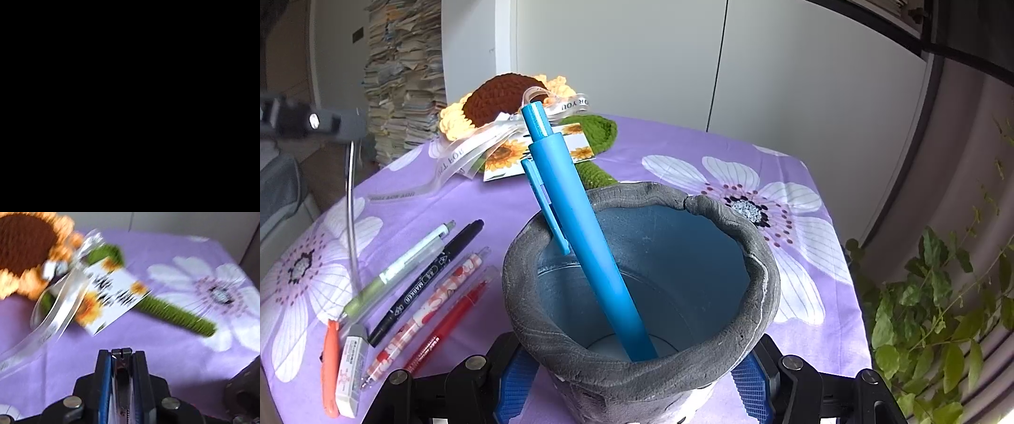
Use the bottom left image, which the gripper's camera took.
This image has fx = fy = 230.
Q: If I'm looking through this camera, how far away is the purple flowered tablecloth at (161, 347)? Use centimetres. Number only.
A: 30.0
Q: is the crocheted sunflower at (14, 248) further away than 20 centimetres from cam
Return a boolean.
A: True
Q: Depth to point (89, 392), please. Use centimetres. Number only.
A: 8.9
